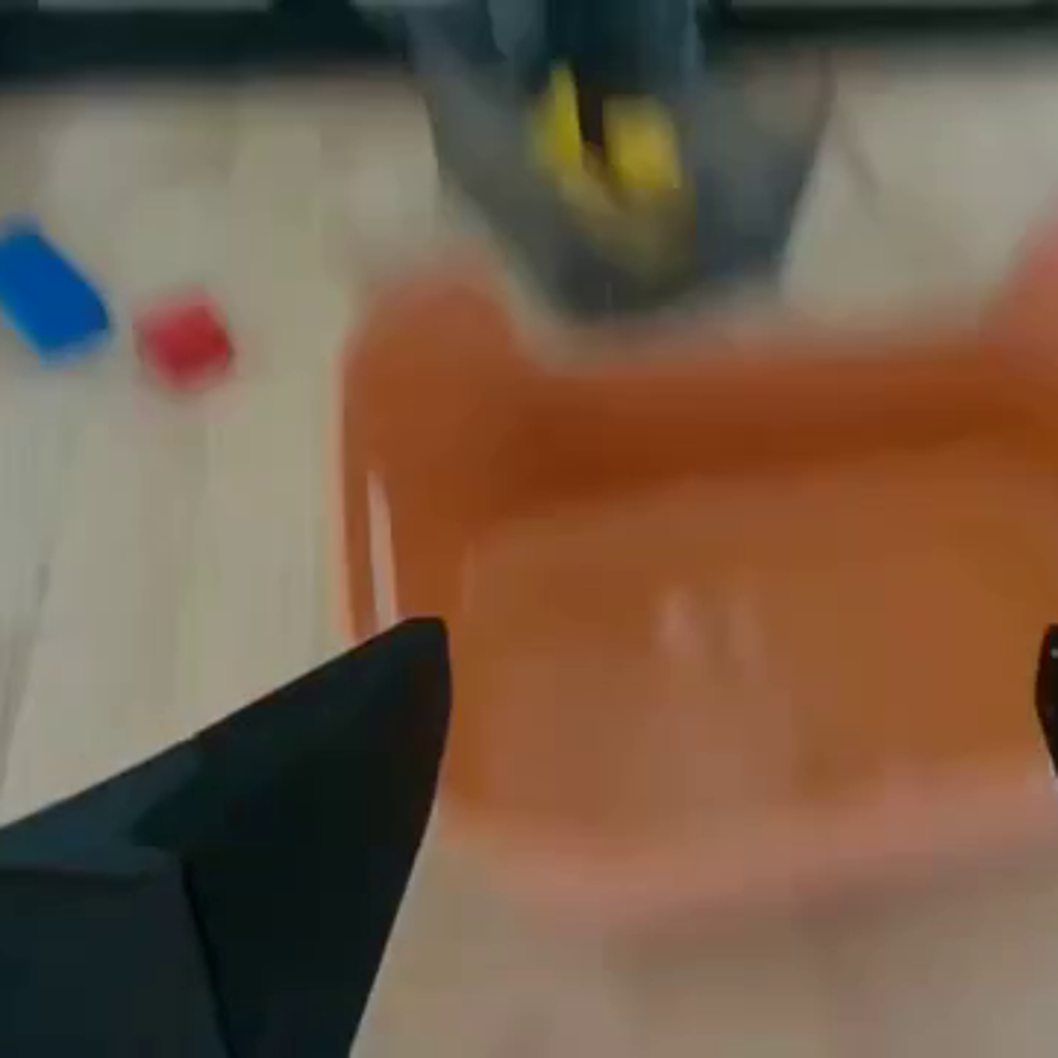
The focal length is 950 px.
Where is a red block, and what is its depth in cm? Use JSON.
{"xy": [183, 327], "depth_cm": 40.0}
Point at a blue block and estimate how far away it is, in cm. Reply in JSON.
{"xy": [24, 274], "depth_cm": 40.6}
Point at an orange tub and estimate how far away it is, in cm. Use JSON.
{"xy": [745, 539], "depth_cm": 36.0}
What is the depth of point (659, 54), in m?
0.498
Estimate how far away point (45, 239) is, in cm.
42.1
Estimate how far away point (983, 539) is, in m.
0.365
